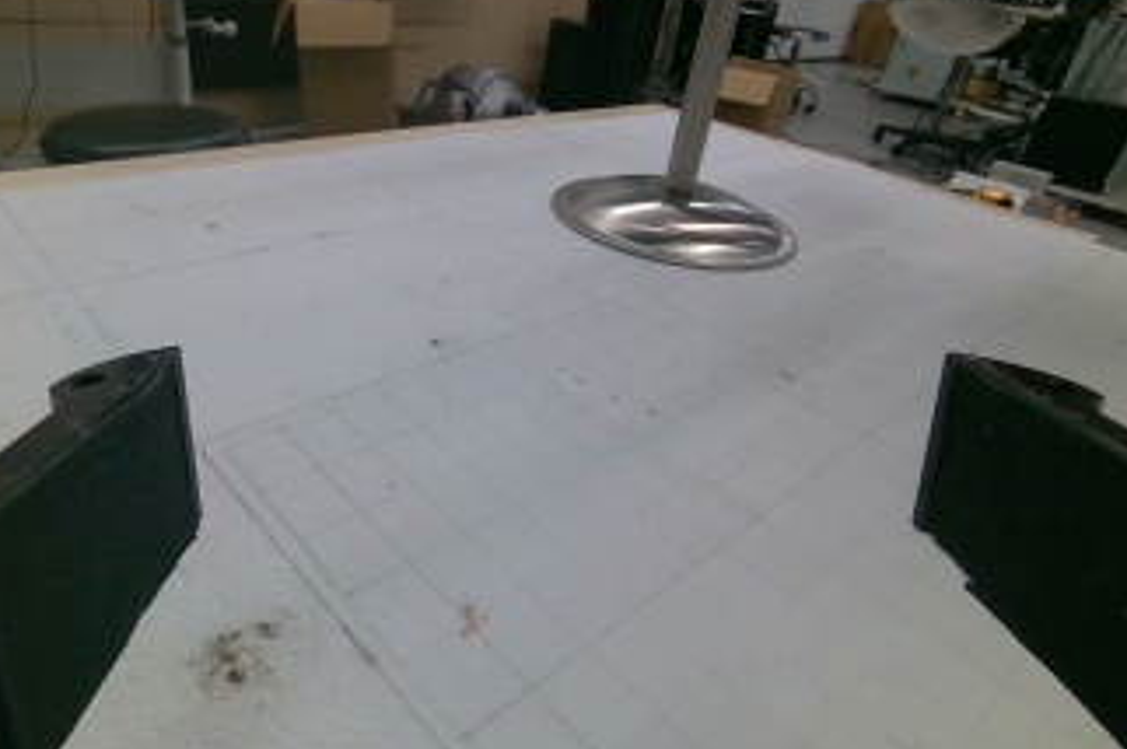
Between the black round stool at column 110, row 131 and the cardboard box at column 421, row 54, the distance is 1949 mm.
